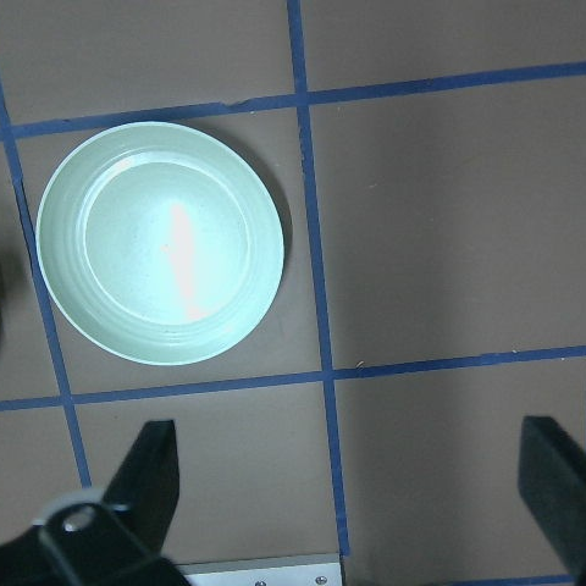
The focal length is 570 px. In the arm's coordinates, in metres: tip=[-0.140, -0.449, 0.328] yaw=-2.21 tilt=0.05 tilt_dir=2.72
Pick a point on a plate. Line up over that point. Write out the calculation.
Plate: pixel (159, 232)
Where the gripper would land: (324, 239)
Gap right in the image ≈ -0.137 m
Gap up in the image ≈ 0.009 m
Image right, in the arm's axes = (cos(yaw), sin(yaw)) = (cos(-2.21), sin(-2.21)) = (-0.597, -0.803)
Image up, in the arm's axes = (-sin(yaw), cos(yaw)) = (0.803, -0.597)
Move = gap right × image right + gap up × image up = -0.137 × (-0.597, -0.803) + 0.009 × (0.803, -0.597) = (0.089, 0.105) m
New position = tip + move = (-0.140, -0.449) + (0.089, 0.105) = (-0.051, -0.344) m
Length of the move = √(0.089² + 0.105²) = 0.138 m
Lined up before moving (within 0.02 m)? 0.138 ≥ 0.02, so no
